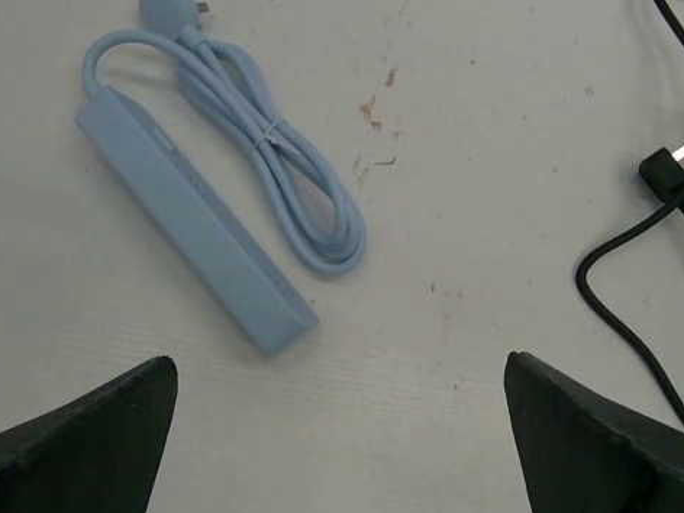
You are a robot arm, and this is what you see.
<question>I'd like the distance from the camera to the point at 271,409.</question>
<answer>31.7cm</answer>
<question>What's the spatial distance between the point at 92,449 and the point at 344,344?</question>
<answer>23.8cm</answer>
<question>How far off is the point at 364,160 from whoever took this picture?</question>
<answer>37.6cm</answer>
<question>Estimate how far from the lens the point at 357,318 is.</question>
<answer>34.1cm</answer>
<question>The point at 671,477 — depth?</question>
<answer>7.0cm</answer>
